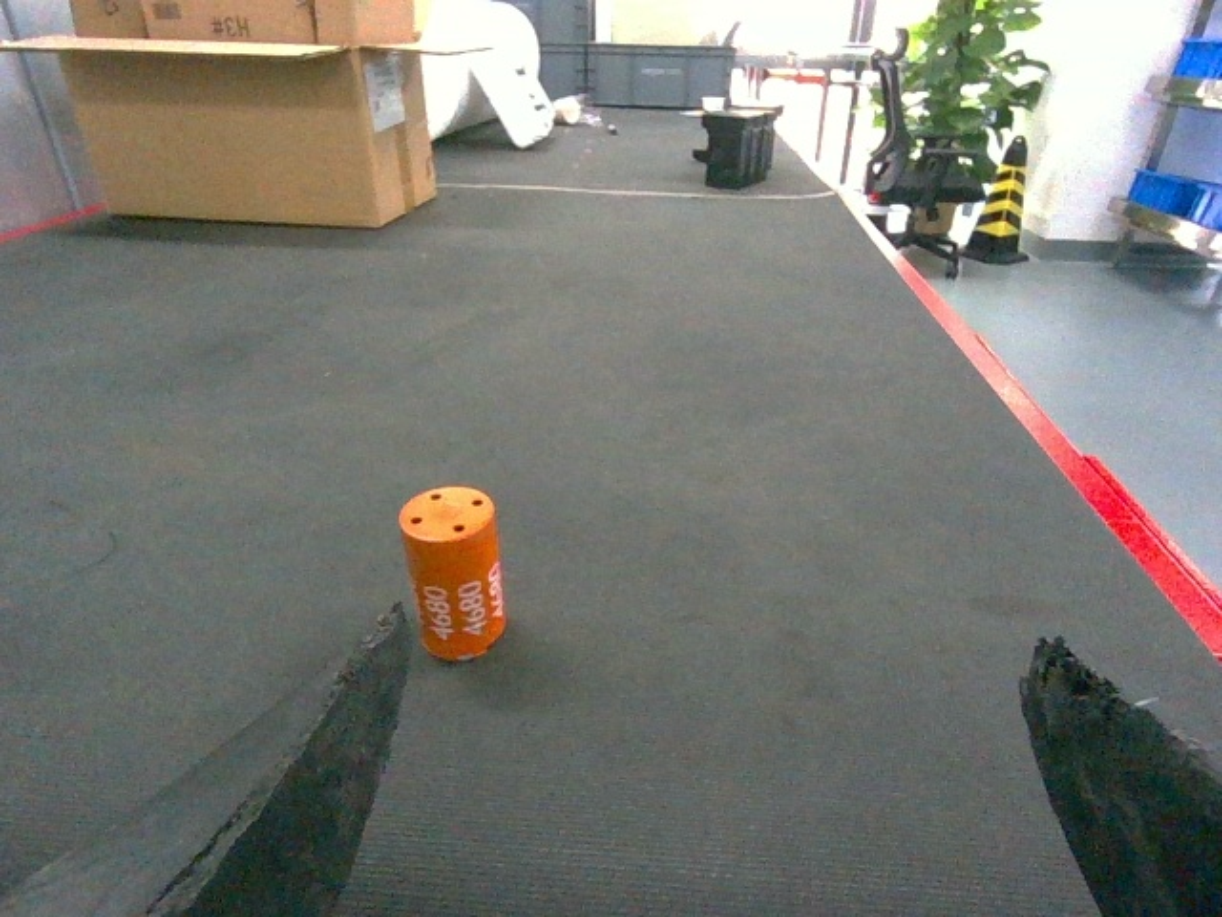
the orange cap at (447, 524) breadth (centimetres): 4.2
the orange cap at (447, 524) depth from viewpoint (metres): 0.367
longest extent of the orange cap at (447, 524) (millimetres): 90
